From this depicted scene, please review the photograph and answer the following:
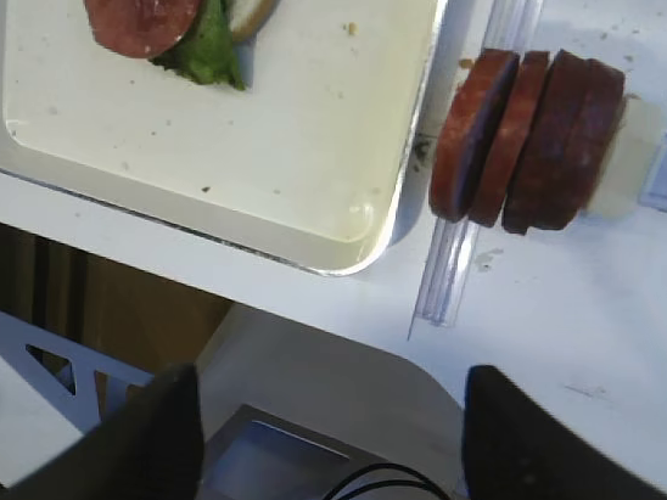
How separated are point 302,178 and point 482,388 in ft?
0.642

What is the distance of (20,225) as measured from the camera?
0.362 metres

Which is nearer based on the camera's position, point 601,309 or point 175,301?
point 601,309

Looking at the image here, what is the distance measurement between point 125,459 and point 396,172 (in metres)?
0.206

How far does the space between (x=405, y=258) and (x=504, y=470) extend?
187 mm

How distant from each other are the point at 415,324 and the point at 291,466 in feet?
1.091

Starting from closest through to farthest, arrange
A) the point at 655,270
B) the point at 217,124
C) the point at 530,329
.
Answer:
the point at 655,270 → the point at 530,329 → the point at 217,124

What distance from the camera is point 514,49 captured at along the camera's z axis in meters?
0.245

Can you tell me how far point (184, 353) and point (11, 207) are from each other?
104.6cm

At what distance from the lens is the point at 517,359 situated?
0.892 ft

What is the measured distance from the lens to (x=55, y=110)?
13.02 inches

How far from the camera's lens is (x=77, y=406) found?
514 mm

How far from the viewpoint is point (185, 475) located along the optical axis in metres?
0.108

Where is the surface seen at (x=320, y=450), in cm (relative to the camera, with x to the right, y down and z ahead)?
(-1.2, 19.3, 57.4)

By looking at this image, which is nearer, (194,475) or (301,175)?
(194,475)

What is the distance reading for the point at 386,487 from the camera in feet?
1.595

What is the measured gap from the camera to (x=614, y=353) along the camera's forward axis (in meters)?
0.257

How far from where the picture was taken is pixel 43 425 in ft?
1.637

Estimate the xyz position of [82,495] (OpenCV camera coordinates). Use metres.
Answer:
(-0.031, 0.030, 0.073)

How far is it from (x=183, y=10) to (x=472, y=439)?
0.218m

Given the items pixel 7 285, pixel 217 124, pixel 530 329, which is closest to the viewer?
pixel 530 329

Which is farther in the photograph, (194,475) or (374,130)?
(374,130)

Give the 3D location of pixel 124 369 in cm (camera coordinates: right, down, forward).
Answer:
(-20.2, 11.5, 57.7)
